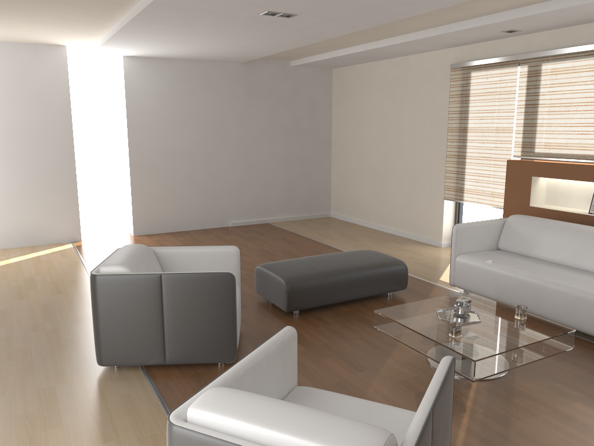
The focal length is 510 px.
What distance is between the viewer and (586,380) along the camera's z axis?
10.6ft

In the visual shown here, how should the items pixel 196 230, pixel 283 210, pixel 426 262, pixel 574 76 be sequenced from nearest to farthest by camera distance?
pixel 574 76, pixel 426 262, pixel 196 230, pixel 283 210

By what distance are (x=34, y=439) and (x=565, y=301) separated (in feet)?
11.9

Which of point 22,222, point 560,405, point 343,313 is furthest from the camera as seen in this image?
point 22,222

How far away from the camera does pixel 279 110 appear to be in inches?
326

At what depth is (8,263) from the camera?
5954 millimetres

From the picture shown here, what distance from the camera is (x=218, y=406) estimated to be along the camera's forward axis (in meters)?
1.60

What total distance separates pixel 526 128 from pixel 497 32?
1044mm

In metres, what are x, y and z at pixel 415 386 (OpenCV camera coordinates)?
(0.72, 1.00, 3.14)

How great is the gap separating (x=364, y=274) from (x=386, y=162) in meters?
3.46

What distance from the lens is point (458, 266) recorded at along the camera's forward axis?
4804mm

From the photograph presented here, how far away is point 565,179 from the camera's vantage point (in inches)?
200

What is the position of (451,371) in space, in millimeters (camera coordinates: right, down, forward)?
(598, 573, 1990)

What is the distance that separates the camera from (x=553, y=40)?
203 inches

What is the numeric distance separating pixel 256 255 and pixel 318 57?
3.17 meters

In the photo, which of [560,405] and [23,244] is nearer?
[560,405]

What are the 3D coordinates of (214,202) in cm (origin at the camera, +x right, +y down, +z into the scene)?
(-128, -31, 799)

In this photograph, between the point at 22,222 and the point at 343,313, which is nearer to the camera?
the point at 343,313

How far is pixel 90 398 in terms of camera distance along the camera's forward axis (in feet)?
9.84

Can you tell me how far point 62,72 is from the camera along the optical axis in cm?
670

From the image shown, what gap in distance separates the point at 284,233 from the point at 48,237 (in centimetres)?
325

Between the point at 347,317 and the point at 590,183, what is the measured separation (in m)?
2.89

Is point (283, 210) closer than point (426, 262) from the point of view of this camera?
No
